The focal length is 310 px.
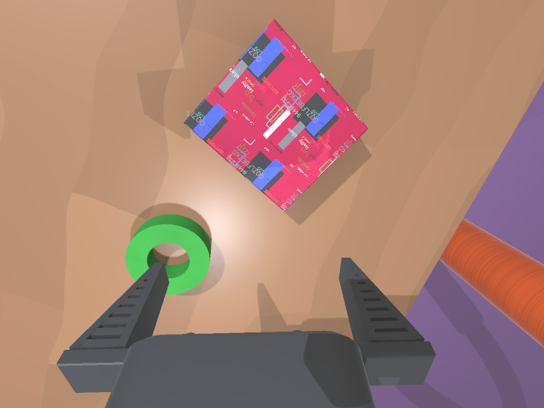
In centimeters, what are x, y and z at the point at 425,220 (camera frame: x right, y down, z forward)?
(13.9, 1.5, 28.2)

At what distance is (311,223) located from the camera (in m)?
0.268

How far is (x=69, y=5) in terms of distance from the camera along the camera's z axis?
191mm

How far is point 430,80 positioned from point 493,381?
1991mm

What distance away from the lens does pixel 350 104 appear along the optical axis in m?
0.235

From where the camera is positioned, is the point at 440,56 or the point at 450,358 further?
the point at 450,358

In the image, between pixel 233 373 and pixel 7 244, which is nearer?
pixel 233 373

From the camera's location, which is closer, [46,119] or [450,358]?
[46,119]

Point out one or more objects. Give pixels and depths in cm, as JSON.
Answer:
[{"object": "box", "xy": [276, 118], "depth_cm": 19.9}]

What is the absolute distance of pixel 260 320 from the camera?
29.9 centimetres

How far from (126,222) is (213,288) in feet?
0.306

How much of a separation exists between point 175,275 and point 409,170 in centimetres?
21.2

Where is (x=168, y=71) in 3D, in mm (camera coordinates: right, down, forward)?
(-70, -90, 211)

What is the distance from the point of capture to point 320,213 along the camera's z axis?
265 mm

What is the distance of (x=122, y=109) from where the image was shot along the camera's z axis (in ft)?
0.707

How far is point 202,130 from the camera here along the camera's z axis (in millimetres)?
195

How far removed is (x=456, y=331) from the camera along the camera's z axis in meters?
1.438

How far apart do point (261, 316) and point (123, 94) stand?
0.722 feet
